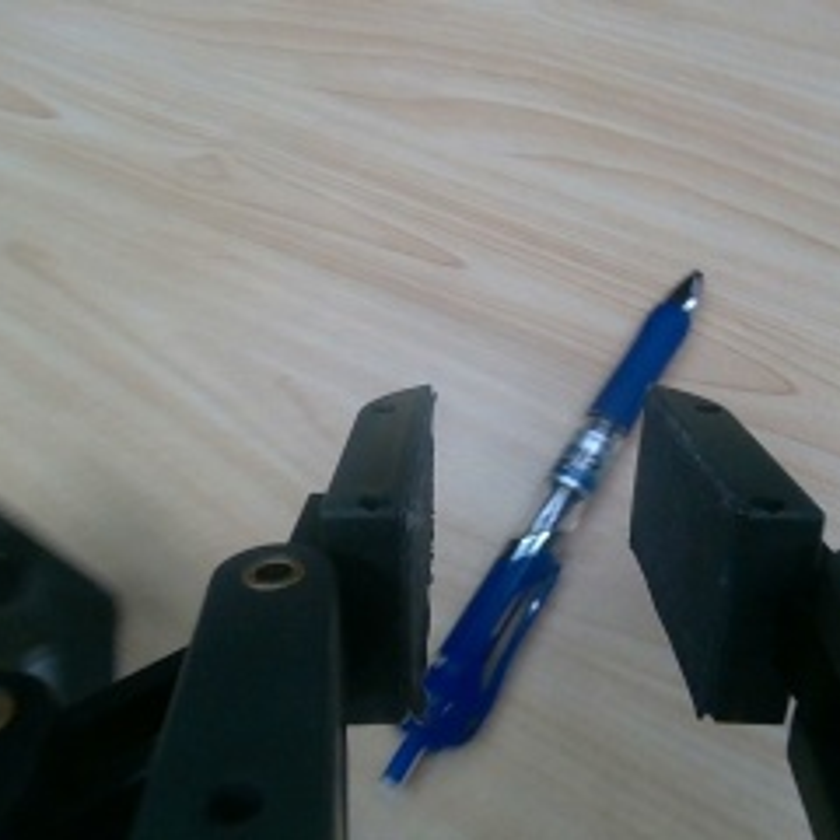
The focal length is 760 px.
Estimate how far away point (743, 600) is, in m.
0.076
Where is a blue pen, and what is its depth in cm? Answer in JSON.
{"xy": [474, 656], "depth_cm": 16.2}
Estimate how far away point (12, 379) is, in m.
0.224
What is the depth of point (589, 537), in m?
0.181
